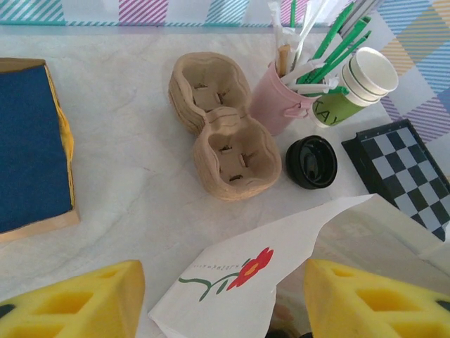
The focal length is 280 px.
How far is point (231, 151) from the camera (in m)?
0.41
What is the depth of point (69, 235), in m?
0.33
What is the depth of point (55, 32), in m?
0.44
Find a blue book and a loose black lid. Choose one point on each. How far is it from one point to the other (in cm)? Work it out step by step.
Blue book: at (29, 148), depth ≈ 32.1 cm
Loose black lid: at (311, 163), depth ≈ 47.6 cm
Difference in the image plane ≈ 38.2 cm
Depth difference = 47.6 - 32.1 = 15.5 cm
Total distance = sqrt(difference in the image plane^2 + depth difference^2) = sqrt(38.2^2 + 15.5^2) = 41.2 cm
